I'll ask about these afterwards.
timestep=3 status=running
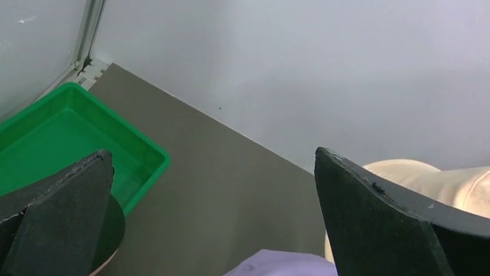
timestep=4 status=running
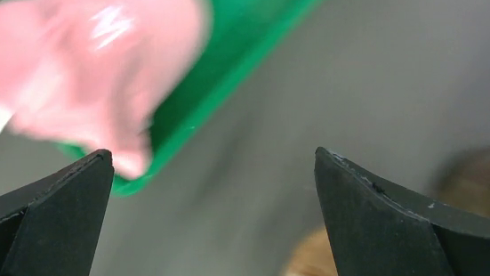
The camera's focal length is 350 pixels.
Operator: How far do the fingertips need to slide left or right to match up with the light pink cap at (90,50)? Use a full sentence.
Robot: The side-to-side move that centers the gripper on the light pink cap at (90,50) is 92 millimeters left.
